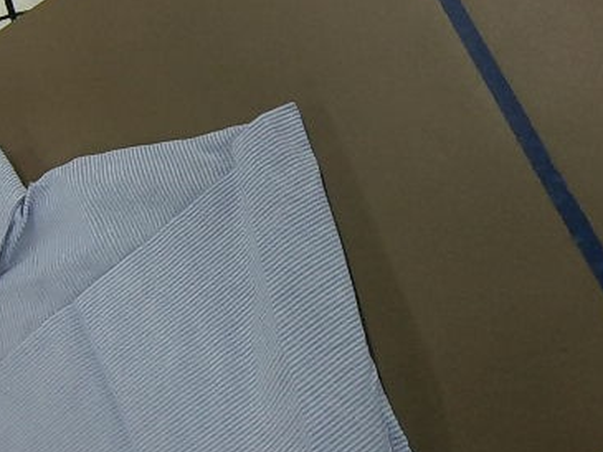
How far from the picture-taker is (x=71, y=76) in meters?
0.50

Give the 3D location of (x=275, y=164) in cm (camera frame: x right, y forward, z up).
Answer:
(-1.4, 40.8, 3.3)

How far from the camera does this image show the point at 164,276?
0.44m

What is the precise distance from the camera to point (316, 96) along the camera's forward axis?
1.414ft

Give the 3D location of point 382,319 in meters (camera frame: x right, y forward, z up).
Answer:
(0.041, 0.395, -0.048)

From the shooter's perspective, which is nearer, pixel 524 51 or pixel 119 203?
pixel 524 51

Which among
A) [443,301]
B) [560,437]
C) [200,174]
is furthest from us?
[200,174]

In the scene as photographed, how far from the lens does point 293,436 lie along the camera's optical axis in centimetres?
38.4

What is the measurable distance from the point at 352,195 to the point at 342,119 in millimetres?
44

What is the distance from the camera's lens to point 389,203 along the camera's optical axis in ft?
1.33

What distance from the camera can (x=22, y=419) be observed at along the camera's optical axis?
45.8cm

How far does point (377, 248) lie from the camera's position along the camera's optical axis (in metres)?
0.40

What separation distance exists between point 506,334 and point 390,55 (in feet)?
0.53

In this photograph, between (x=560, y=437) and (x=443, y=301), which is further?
(x=443, y=301)

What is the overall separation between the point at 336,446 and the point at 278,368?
0.05m

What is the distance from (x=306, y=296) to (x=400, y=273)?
0.166 feet

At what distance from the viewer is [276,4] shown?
451 mm

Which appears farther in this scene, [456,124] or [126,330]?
[126,330]

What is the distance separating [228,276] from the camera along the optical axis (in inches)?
16.72

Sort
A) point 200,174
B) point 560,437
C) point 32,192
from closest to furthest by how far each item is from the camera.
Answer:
point 560,437
point 200,174
point 32,192

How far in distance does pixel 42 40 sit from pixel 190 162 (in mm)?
157

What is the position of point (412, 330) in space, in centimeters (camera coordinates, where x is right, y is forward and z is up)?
(5.6, 38.9, -5.3)

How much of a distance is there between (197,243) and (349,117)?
112 mm
